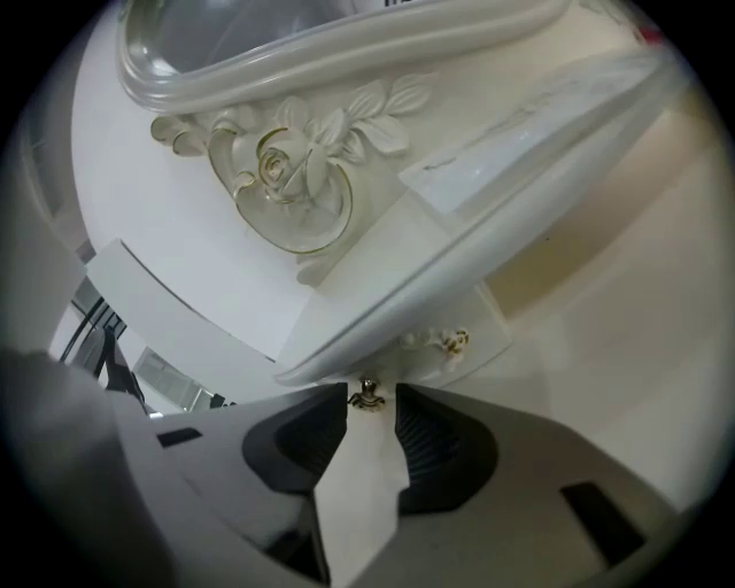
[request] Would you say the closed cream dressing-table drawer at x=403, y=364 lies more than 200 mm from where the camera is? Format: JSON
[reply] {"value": false}
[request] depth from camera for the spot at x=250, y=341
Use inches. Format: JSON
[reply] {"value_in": 24.8}
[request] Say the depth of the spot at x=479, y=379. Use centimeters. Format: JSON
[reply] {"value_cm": 10.9}
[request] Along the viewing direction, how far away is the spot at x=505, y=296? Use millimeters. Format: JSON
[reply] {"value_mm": 106}
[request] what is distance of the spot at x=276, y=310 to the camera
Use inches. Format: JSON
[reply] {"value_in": 16.3}
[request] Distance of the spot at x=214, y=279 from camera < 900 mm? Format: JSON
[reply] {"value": true}
